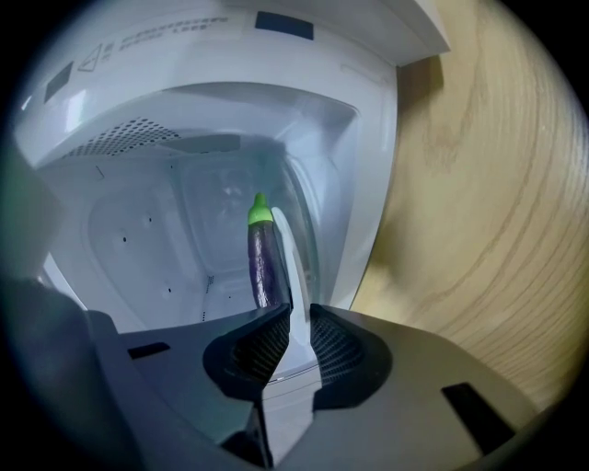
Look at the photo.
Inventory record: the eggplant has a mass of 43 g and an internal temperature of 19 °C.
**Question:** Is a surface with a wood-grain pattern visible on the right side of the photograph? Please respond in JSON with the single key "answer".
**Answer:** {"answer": "yes"}

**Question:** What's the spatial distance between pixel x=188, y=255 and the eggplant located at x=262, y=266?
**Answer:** 22 cm

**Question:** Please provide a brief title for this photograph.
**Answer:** Gripper Reaching into a White Compartment

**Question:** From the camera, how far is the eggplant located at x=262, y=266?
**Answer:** 13 cm

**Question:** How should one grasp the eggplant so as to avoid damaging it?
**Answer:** Gently, around its middle

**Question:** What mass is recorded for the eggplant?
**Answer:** The recorded mass of the eggplant is 43 g.

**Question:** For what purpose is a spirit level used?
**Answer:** A spirit level is used to check whether a surface is horizontal or vertical.

